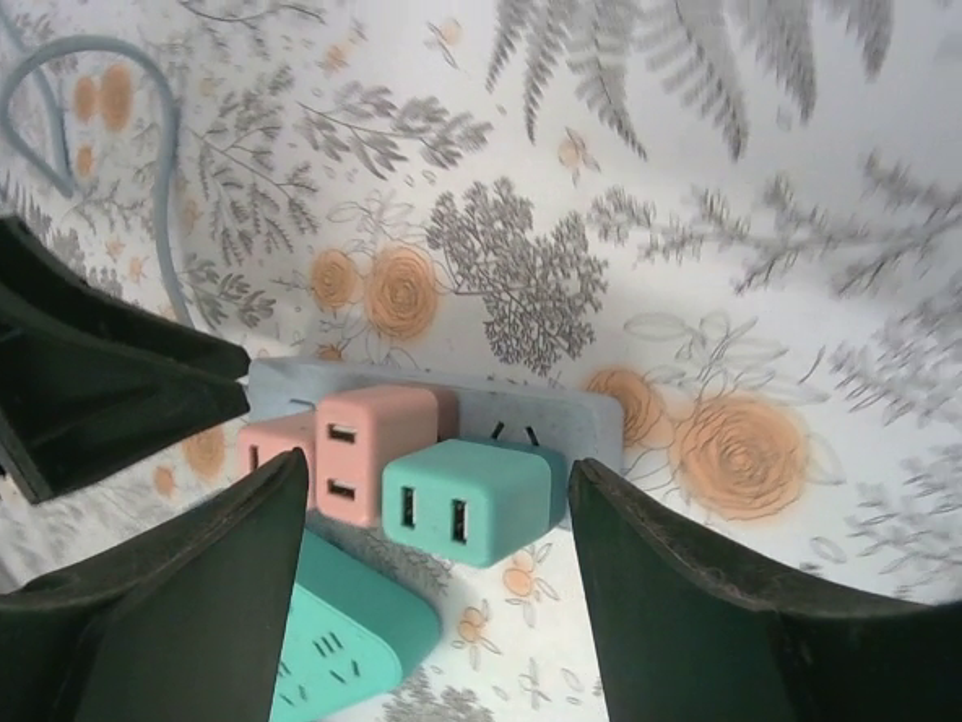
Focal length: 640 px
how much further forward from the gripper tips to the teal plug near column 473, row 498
0.7 centimetres.
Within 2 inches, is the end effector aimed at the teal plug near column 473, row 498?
yes
